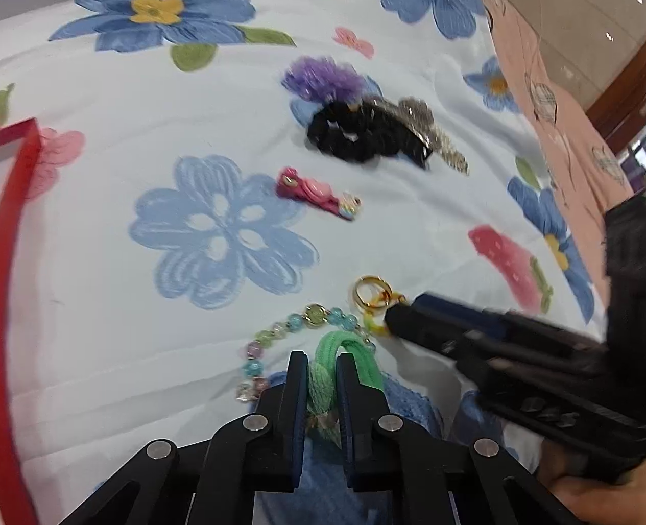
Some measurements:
Please tell me whether the surface at (190, 427) or the surface at (232, 179) is farther from the camera. surface at (232, 179)
Please tell me whether the pink hair clip at (317, 194) or the purple pompom at (320, 77) is farther from the camera. purple pompom
Please tell me whether the surface at (358, 521) or the floral sheet at (131, 100) is farther from the camera. floral sheet at (131, 100)
